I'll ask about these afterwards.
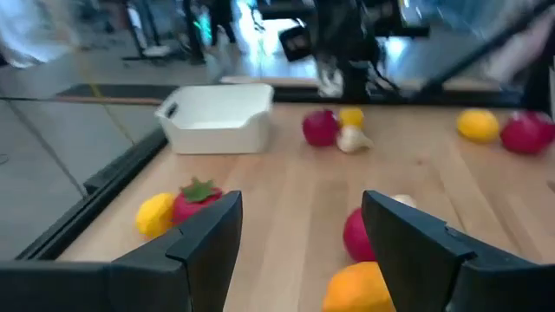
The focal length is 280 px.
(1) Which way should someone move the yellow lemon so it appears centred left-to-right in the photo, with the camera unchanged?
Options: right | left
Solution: left
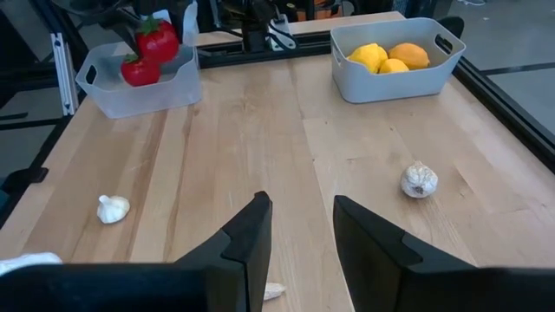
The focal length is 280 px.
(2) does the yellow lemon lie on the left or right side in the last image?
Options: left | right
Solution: right
